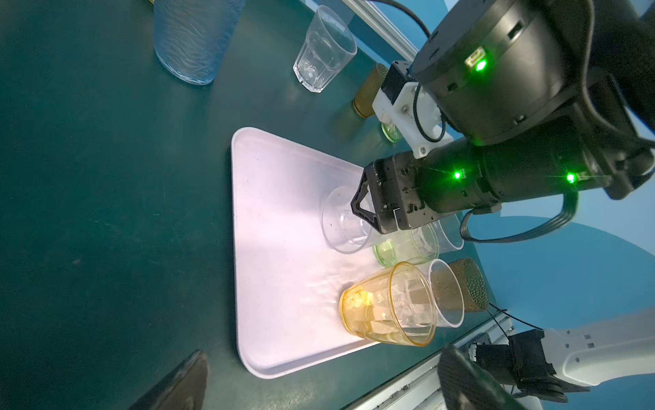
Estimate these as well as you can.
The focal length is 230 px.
Tell me how far the end effector's fingertips are from the tall blue tumbler. In inches, please.

11.1

tool tip to the tray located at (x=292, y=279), distance please
In inches, please.

6.9

